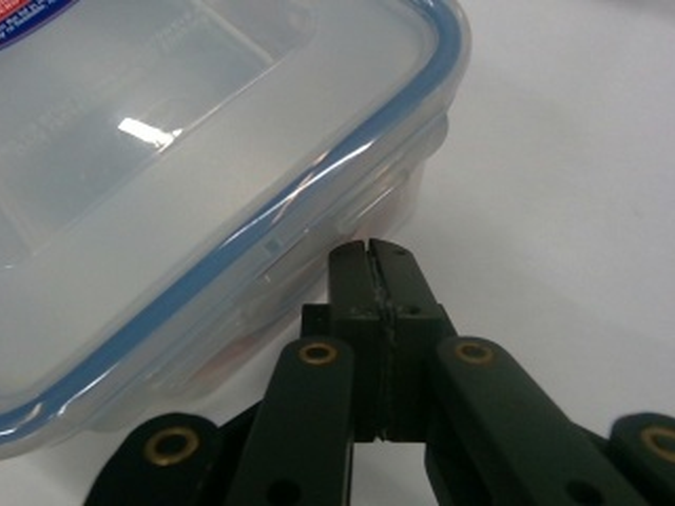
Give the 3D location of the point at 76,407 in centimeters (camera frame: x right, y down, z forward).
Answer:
(-4.5, 2.7, 7.8)

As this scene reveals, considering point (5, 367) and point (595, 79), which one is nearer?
point (5, 367)

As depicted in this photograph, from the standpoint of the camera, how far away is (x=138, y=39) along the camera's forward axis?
0.623 feet

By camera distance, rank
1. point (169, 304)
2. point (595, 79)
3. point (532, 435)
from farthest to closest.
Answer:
1. point (595, 79)
2. point (169, 304)
3. point (532, 435)

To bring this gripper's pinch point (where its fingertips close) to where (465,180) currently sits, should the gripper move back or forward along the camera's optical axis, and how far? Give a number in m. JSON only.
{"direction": "forward", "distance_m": 0.045}

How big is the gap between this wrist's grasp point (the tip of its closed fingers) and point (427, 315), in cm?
3.6

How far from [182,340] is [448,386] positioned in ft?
0.177

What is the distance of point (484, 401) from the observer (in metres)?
0.060

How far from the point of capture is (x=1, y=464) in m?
0.138

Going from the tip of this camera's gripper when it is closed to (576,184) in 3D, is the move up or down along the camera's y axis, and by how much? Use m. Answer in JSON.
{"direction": "up", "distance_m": 0.029}

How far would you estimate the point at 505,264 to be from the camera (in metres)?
0.146

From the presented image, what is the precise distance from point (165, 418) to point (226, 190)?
0.113 metres

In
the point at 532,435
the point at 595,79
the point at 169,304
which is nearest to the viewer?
the point at 532,435

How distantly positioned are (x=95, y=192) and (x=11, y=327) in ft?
0.178

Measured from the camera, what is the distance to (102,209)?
0.531 feet

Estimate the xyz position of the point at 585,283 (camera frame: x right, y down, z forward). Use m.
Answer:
(0.076, 0.009, 0.141)

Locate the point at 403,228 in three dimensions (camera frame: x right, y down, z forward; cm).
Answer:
(2.2, -0.8, 15.3)

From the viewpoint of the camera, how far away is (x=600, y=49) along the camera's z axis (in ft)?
0.563

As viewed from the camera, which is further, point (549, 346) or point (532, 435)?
point (549, 346)

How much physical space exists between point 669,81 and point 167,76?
18.7 cm

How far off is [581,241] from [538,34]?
86 mm

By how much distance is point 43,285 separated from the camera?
14.6 centimetres

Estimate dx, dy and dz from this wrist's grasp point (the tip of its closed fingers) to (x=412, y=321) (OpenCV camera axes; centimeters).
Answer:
(0.6, 0.5, -3.5)

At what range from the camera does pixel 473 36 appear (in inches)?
7.07

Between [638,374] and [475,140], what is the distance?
8.9 cm

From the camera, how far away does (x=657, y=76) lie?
0.165 metres
